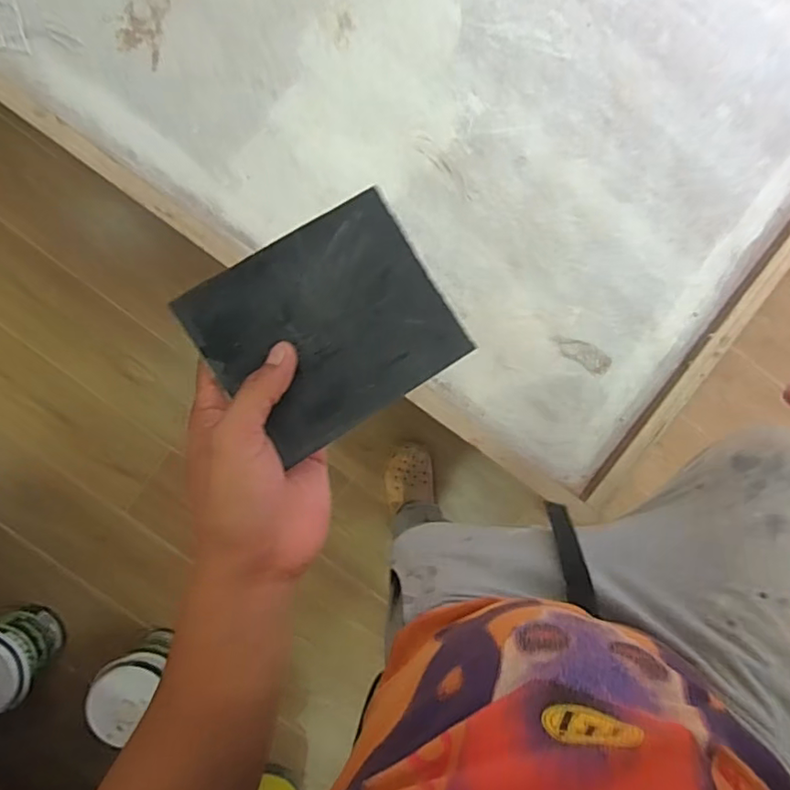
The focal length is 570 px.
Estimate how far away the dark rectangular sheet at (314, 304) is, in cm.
33.0
